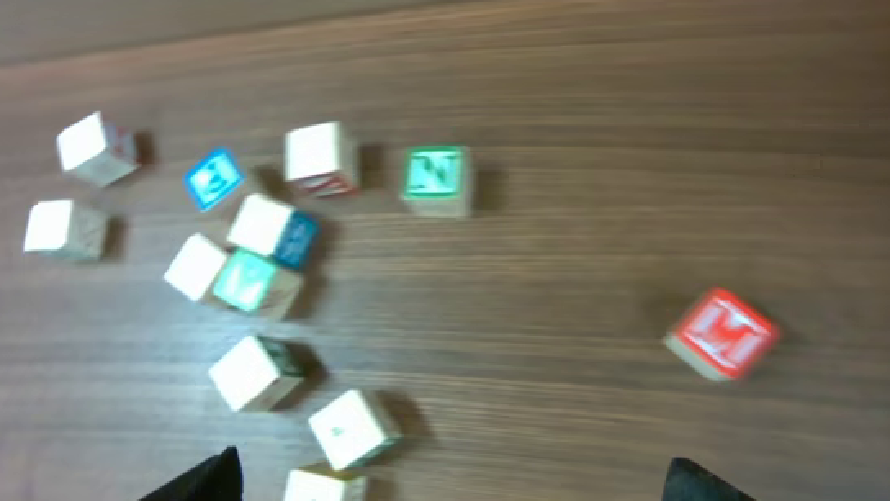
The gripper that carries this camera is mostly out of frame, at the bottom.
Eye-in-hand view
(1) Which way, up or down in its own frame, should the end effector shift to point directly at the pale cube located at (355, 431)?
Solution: Down
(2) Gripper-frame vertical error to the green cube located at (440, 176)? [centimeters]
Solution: Up 0.9 centimetres
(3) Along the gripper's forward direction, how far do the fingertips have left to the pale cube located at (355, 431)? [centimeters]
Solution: Roughly 13.4 centimetres
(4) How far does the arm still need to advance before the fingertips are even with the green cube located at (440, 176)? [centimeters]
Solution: Roughly 20.7 centimetres
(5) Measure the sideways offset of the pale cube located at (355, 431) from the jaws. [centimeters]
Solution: Left 4.7 centimetres
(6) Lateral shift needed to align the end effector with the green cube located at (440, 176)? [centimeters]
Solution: Left 0.7 centimetres
